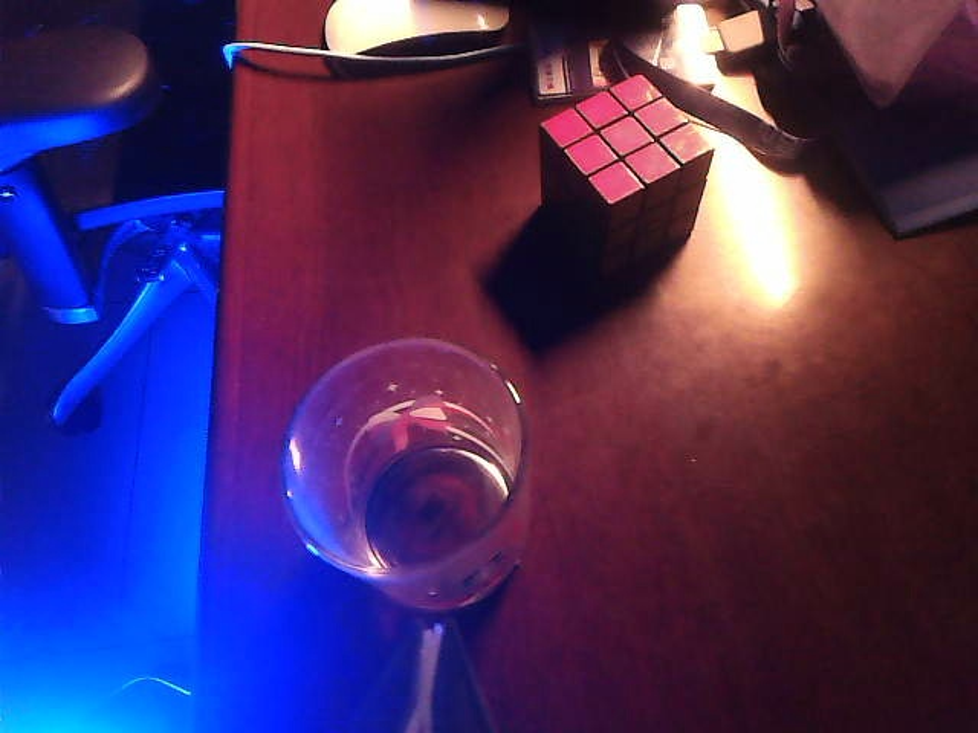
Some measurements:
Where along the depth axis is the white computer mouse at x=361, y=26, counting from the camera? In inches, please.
~16.8 inches.
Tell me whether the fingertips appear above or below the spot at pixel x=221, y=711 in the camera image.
Above.
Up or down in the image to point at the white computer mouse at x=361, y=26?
Up.
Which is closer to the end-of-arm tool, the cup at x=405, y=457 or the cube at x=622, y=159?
The cup.
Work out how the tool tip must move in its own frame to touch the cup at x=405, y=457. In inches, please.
Left 1.3 inches, down 4.2 inches, forward 6.6 inches.
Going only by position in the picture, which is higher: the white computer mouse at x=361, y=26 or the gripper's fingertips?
The white computer mouse at x=361, y=26.
